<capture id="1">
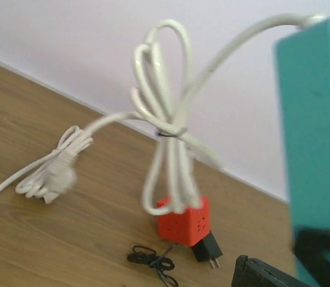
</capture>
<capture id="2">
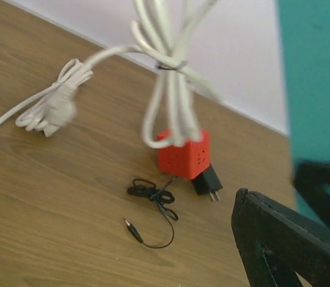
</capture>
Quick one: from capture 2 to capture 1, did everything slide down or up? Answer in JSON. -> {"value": "down"}
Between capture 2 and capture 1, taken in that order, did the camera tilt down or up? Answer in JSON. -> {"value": "up"}
